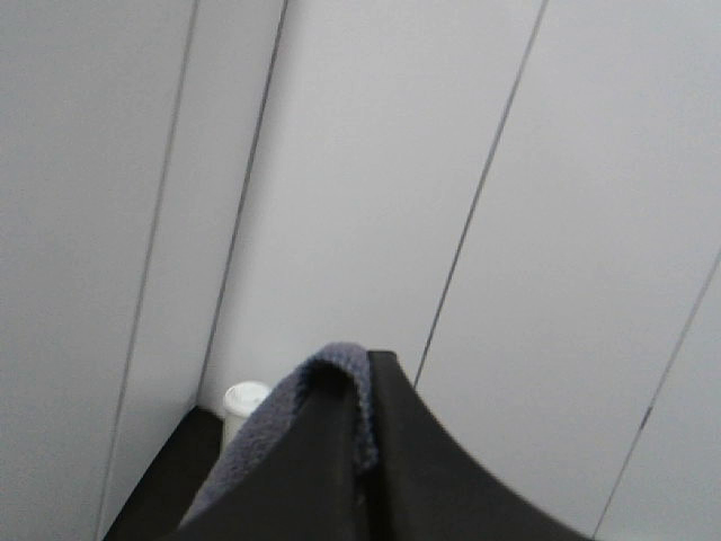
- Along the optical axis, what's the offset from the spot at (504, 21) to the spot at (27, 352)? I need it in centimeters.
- around -45.6 cm
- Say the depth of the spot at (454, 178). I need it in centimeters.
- around 97.2 cm
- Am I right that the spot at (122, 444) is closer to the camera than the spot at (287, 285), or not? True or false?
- true
